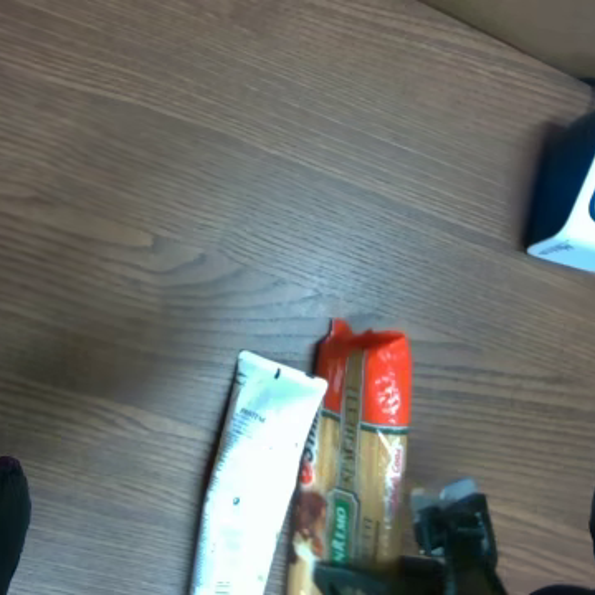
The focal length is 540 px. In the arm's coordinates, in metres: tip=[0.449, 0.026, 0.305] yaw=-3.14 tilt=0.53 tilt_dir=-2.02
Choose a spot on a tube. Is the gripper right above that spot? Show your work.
Tube: at (275, 399)
Spot straight below the gripper: (195, 352)
Gap right in the image ≈ 0.056 m
Gap up in the image ≈ -0.033 m
Image right, in the arm's axes = (cos(yaw), sin(yaw)) = (cos(-3.14), sin(-3.14)) = (-1.000, -0.002)
Image up, in the arm's axes = (-sin(yaw), cos(yaw)) = (0.002, -1.000)
Move = gap right · image right + gap up · image up = 0.056 · (-1.000, -0.002) + (-0.033) · (0.002, -1.000) = (-0.056, 0.033) m
Target = tip + move = (0.449, 0.026) + (-0.056, 0.033) = (0.393, 0.059) m
Distance to move = √((-0.056)² + 0.033²) = 0.065 m
Lined up (within 0.02 m)? 0.065 ≥ 0.02, so no
